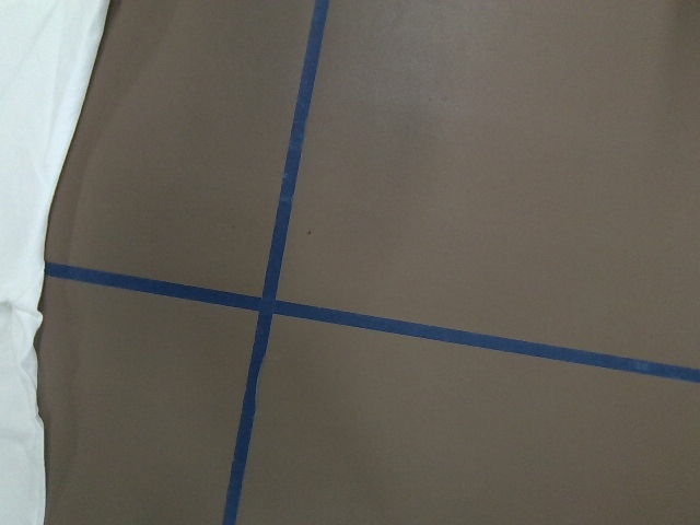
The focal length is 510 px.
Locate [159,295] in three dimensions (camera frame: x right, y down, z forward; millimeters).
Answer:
(-138, 25, 363)

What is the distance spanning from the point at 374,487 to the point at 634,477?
195 millimetres

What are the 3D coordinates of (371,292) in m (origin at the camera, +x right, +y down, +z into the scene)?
(0.014, 0.023, 0.368)

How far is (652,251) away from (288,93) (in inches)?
11.47

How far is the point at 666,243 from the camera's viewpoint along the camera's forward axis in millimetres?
374

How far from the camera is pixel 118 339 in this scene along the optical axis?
362 millimetres

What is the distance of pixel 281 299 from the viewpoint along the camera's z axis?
36.6 centimetres

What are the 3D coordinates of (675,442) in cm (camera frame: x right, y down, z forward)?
(24.3, 13.6, 37.7)

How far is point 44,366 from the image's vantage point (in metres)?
0.360

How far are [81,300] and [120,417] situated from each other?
0.088 meters

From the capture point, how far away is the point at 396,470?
0.370 metres

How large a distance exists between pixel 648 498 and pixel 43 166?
50.1 cm

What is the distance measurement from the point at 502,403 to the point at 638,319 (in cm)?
11.8

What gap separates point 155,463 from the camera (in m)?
0.364

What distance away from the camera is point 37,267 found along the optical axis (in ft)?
1.153

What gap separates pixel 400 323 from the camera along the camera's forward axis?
369mm

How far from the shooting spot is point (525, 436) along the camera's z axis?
0.373m

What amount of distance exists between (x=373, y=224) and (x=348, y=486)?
0.192 meters
